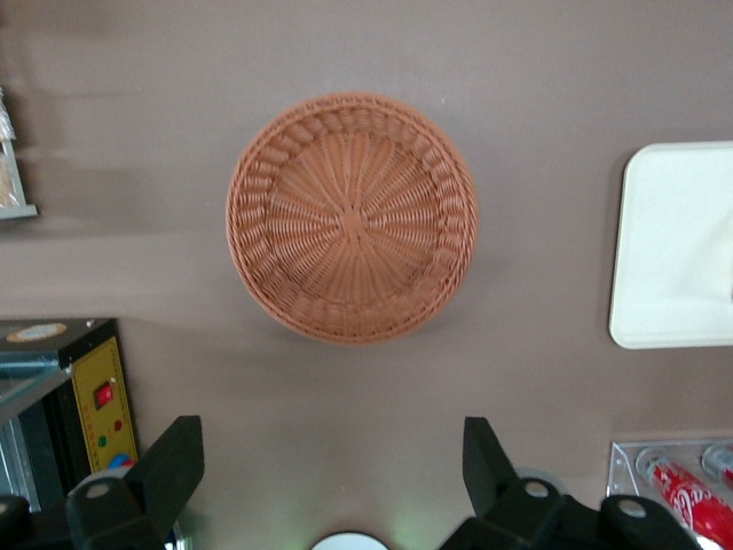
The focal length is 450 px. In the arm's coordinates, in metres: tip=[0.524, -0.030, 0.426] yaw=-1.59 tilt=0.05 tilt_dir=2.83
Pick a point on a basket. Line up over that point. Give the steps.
Basket: at (352, 219)
Where the gripper would land: (363, 252)
Error right in the picture: about -0.013 m
Error up in the picture: about 0.042 m
Picture right, in the arm's axes = (cos(yaw), sin(yaw)) = (cos(-1.59), sin(-1.59)) = (-0.019, -1.000)
Picture up, in the arm's axes = (-sin(yaw), cos(yaw)) = (1.000, -0.019)
Move = error right * picture right + error up * picture up = -0.013 * (-0.019, -1.000) + 0.042 * (1.000, -0.019) = (0.042, 0.012) m
New position = tip + move = (0.524, -0.030) + (0.042, 0.012) = (0.566, -0.018) m
Length of the move = sqrt(0.042^2 + 0.012^2) = 0.044 m
Lined up to begin with (within 0.02 m)? 0.044 >= 0.02, so no
